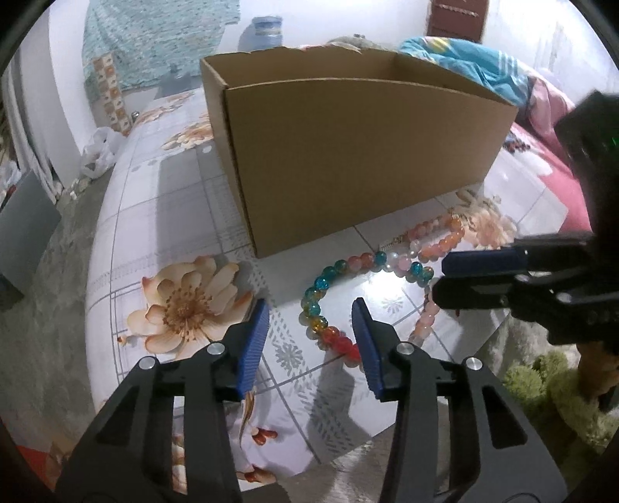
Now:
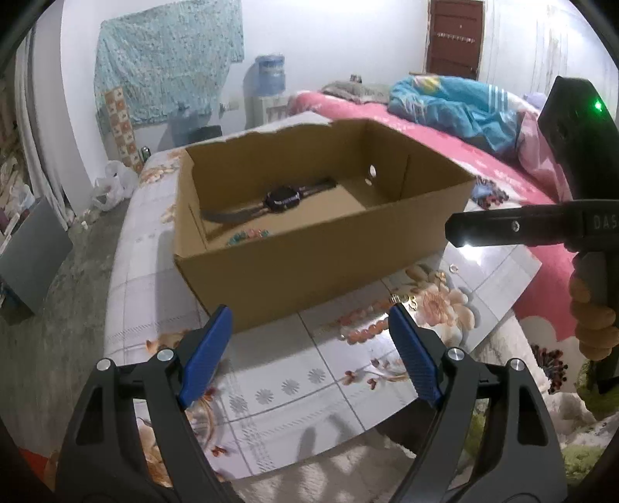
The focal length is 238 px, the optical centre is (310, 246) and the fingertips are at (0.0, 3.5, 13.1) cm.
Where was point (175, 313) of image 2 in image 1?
[182, 239]
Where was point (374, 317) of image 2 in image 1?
[441, 232]
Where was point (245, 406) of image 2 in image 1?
[300, 357]
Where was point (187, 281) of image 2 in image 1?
[231, 138]
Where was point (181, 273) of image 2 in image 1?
[226, 117]
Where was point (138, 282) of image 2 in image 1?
[133, 211]
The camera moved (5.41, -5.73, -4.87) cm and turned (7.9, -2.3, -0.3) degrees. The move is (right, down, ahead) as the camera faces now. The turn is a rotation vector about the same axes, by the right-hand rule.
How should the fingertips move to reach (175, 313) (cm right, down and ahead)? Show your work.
In image 1: (182, 239)
Lens distortion: too large to triangulate
Depth ≈ 22.3 cm
Right of the camera ≈ -14.9 cm
Down from the camera ≈ 7.5 cm
From the fingertips = (right, down, depth) - fingertips = (-14.9, 7.5, 22.3) - (0.0, 3.5, 13.1) = (-14.9, 4.0, 9.2) cm
Would closing now pinch that exact spot? no
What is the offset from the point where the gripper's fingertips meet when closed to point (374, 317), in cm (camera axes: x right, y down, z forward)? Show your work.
In image 1: (441, 232)
Lens distortion: too large to triangulate
Depth ≈ 22.7 cm
Right of the camera ≈ 6.5 cm
Down from the camera ≈ 7.2 cm
From the fingertips = (right, down, depth) - fingertips = (6.5, 7.2, 22.7) - (0.0, 3.5, 13.1) = (6.5, 3.7, 9.6) cm
Would closing now pinch that exact spot? no
